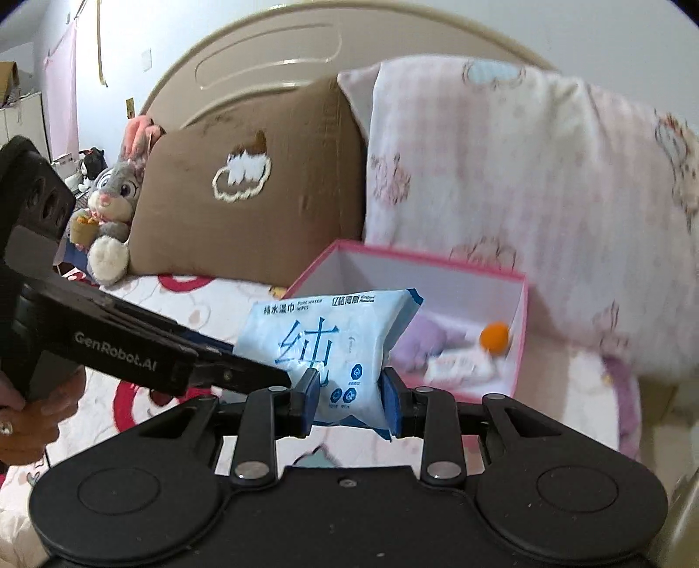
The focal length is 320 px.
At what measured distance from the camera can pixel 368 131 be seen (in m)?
0.449

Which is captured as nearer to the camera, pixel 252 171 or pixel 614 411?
pixel 614 411

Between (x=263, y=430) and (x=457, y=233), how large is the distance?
0.401 m

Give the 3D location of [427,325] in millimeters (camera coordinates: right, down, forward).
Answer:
(111, 31, 433)

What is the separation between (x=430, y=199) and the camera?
1.334 feet

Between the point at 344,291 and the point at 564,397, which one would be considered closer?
the point at 564,397

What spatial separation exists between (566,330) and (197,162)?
728 millimetres

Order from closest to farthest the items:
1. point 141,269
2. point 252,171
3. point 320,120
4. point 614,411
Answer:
point 614,411 → point 320,120 → point 252,171 → point 141,269

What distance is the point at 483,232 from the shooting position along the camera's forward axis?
0.397 metres

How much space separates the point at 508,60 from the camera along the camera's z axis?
332 mm

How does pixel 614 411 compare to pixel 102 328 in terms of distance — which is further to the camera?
pixel 614 411

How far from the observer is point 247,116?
0.514 meters

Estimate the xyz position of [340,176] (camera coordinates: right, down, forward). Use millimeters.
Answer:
(-10, -191, 468)

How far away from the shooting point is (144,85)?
0.796 meters

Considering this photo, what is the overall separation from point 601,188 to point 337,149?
0.374m

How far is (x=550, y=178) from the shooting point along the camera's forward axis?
12.50 inches

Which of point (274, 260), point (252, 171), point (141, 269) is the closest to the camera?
point (252, 171)

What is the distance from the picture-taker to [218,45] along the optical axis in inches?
20.17

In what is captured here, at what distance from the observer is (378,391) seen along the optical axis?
0.426 ft

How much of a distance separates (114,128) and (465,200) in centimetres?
148.8

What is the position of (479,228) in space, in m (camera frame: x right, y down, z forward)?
(0.175, -0.098, 0.397)

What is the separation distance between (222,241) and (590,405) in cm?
65.7

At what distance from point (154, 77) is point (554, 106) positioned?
45.16 inches
